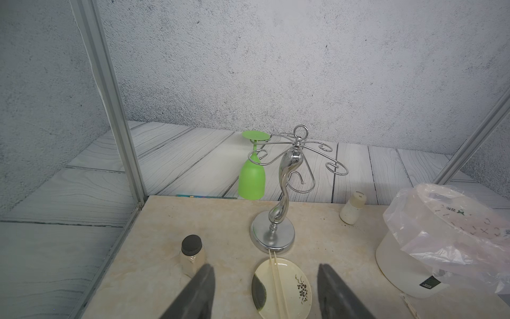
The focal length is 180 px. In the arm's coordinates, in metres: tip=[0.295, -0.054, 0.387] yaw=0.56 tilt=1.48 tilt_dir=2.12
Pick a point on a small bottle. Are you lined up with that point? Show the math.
Small bottle: at (192, 254)
Going straight down, the gripper lands: below the image
Error right in the image ≈ -0.106 m
Error up in the image ≈ 0.182 m
Image right, in the arm's axes = (cos(yaw), sin(yaw)) = (cos(0.56), sin(0.56)) = (0.847, 0.531)
Image up, in the arm's axes = (-sin(yaw), cos(yaw)) = (-0.531, 0.847)
Move = error right · image right + error up · image up = -0.106 · (0.847, 0.531) + 0.182 · (-0.531, 0.847) = (-0.186, 0.098) m
Target = tip + move = (0.295, -0.054) + (-0.186, 0.098) = (0.109, 0.044) m
Distance to move = √((-0.186)² + 0.098²) = 0.210 m
Lined up (within 0.02 m)? 0.210 ≥ 0.02, so no
